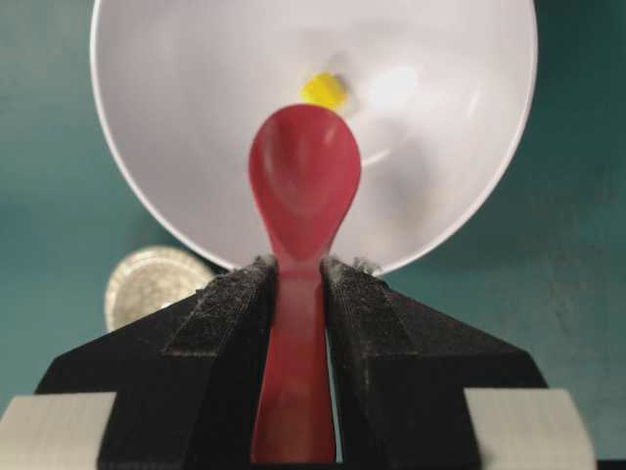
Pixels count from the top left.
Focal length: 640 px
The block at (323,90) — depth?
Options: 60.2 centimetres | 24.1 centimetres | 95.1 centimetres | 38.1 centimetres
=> 24.1 centimetres
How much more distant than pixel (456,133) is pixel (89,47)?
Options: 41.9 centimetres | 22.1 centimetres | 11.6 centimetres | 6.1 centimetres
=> 6.1 centimetres
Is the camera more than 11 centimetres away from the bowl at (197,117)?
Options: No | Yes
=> Yes
